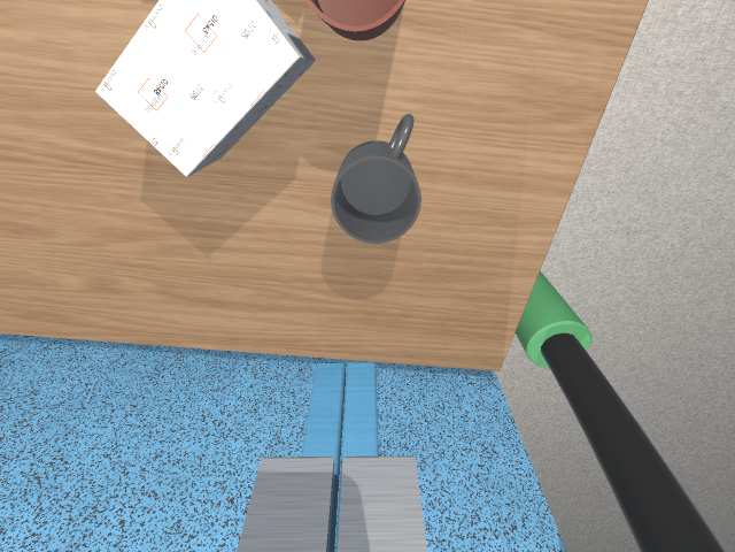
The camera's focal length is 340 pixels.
distance between the mug near <377, 189> and point <402, 285> ... 13.9 cm
sensor-to-box near <203, 75> distance ... 26.6 cm
the mug near <377, 189> z distance from camera ... 39.1 cm
camera-nearest of point <587, 254> and point <402, 285> ... Point <402, 285>
point <172, 355> or point <504, 537> nearer camera ... Point <504, 537>
spatial distance point <458, 82> to the box near <203, 75> ... 23.4 cm
depth to point <627, 184> ... 114.4 cm
